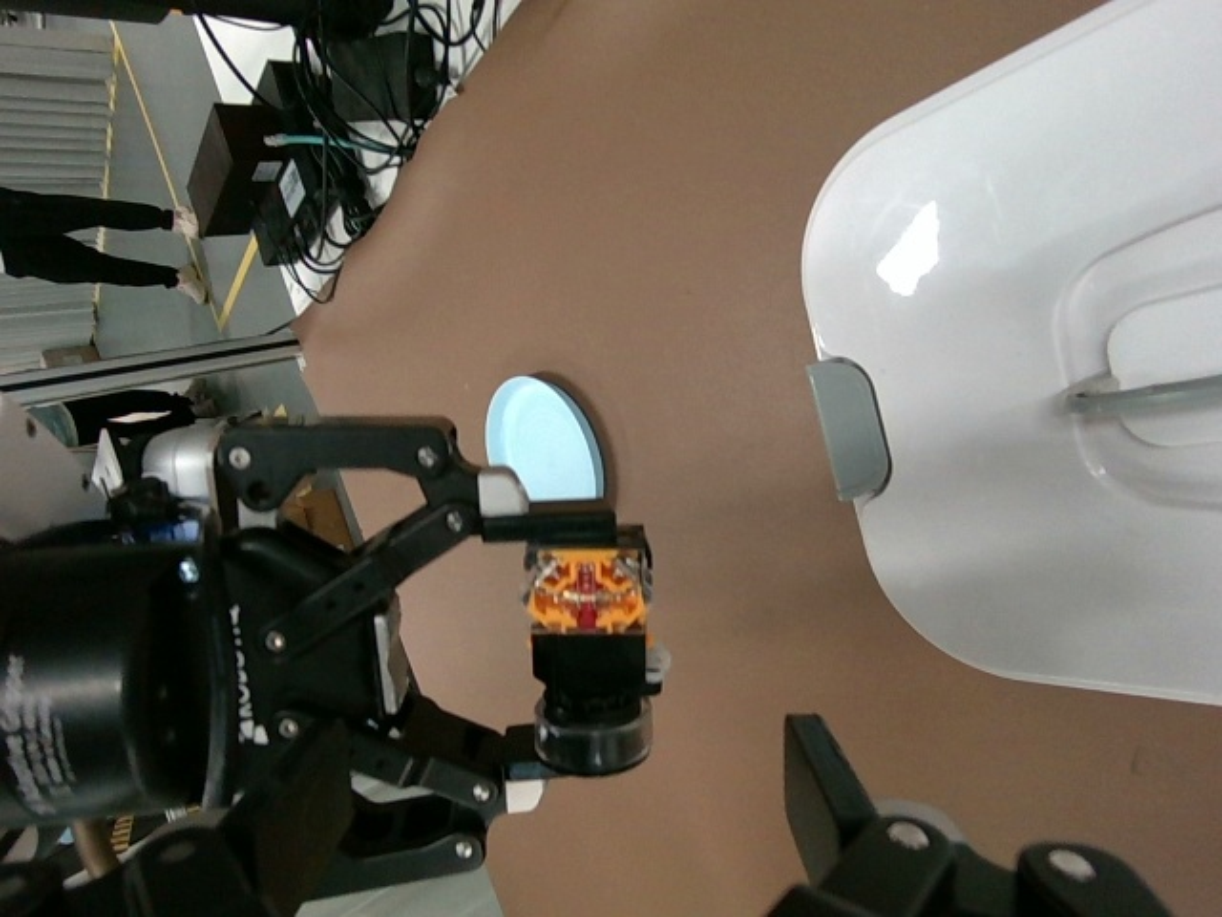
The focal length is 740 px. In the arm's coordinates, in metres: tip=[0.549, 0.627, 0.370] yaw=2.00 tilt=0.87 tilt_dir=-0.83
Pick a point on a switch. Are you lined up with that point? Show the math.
Switch: pixel (589, 614)
Where the gripper would land if it went straight down: (983, 483)
Offset right in the image ~ -0.029 m
Offset up in the image ~ 0.004 m
Image right, in the arm's axes = (cos(yaw), sin(yaw)) = (cos(2.00), sin(2.00)) = (-0.416, 0.909)
Image up, in the arm's axes = (-sin(yaw), cos(yaw)) = (-0.909, -0.416)
Move = offset right * image right + offset up * image up = -0.029 * (-0.416, 0.909) + 0.004 * (-0.909, -0.416) = (0.008, -0.028) m
Target = tip + move = (0.549, 0.627) + (0.008, -0.028) = (0.557, 0.599) m
Length of the move = sqrt(0.008**2 + (-0.028)**2) = 0.029 m
Lined up (within 0.02 m)? 0.029 >= 0.02, so no
